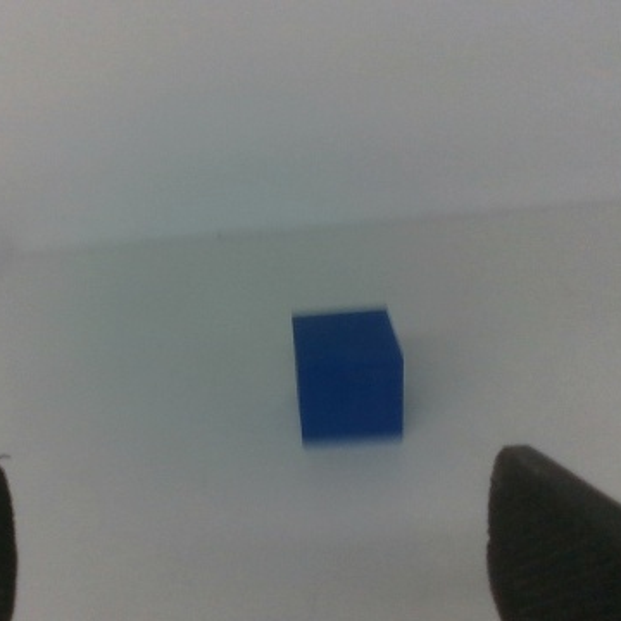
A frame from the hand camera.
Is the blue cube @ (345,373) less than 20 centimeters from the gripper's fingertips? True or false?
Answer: False.
